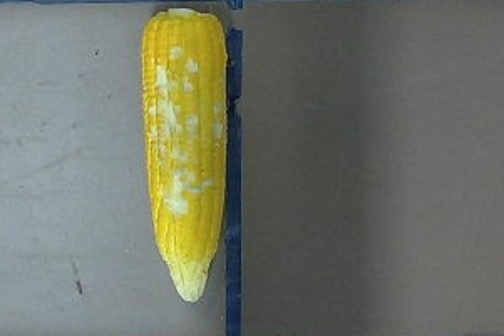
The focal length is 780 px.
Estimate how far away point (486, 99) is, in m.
0.487
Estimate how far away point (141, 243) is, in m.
0.507
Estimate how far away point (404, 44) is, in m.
0.480
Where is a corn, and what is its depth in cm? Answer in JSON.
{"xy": [181, 37], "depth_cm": 43.2}
